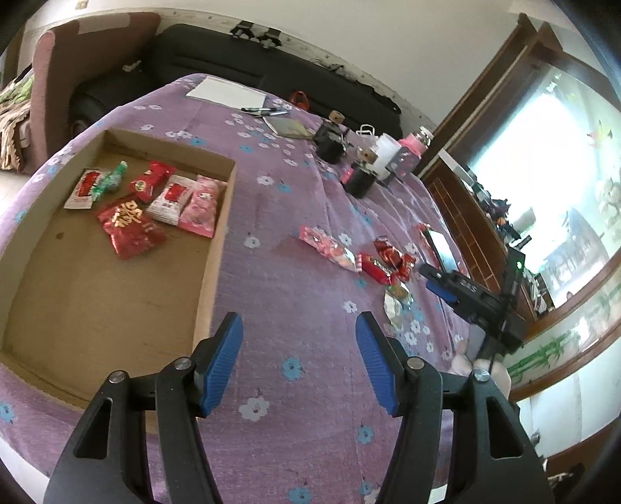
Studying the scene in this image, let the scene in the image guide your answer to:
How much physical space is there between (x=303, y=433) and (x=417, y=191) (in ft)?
2.348

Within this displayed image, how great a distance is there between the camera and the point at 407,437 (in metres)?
0.043

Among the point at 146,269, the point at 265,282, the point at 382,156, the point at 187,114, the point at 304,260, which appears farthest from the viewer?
the point at 382,156

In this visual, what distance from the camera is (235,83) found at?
53.2 cm

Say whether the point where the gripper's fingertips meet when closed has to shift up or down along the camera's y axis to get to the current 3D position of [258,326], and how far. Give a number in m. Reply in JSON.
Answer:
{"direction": "down", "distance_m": 0.032}

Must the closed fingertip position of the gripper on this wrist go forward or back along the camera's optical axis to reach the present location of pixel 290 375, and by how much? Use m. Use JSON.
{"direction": "forward", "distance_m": 0.069}

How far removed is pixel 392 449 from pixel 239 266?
0.889 ft

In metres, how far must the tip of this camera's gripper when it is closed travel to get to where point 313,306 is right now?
0.131

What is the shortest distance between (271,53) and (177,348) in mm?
1587

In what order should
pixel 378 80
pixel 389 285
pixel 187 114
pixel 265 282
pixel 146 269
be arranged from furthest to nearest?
pixel 378 80 > pixel 187 114 > pixel 389 285 > pixel 265 282 > pixel 146 269

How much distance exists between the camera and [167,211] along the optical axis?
0.218 metres

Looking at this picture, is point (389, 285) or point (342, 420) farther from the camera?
point (389, 285)

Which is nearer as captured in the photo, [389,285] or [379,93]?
[389,285]

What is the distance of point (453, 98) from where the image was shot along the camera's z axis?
4.275 ft

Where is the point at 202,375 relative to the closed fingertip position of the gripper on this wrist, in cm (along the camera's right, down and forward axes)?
(-3.2, 0.6, -6.1)

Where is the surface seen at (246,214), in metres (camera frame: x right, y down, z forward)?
(-0.065, -0.050, 0.291)

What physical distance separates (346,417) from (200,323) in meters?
0.165

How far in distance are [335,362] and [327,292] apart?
8.5 centimetres

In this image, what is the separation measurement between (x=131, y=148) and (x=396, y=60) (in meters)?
1.789

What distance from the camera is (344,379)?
0.721 ft

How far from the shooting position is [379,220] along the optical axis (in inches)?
17.33

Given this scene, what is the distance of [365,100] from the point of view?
131.0 cm

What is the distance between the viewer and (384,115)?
1.377 m

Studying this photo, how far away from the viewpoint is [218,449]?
0.428ft

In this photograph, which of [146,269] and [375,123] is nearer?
[146,269]

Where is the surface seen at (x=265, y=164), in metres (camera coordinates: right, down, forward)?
(-0.055, -0.148, 0.372)

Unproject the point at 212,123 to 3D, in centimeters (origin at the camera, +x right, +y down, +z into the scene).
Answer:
(-16.3, -24.8, 38.2)
